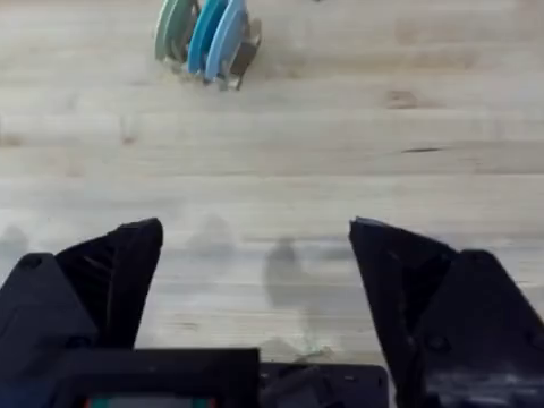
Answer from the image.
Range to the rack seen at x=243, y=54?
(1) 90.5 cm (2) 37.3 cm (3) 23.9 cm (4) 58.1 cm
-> 4
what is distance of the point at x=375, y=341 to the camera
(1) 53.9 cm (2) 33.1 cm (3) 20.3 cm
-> 1
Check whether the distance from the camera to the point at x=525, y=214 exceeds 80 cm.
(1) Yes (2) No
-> 2
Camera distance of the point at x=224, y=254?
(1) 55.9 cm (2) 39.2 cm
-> 1
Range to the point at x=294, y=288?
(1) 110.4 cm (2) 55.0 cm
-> 2
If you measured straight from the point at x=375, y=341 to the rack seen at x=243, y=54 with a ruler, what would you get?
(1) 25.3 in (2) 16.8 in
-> 2
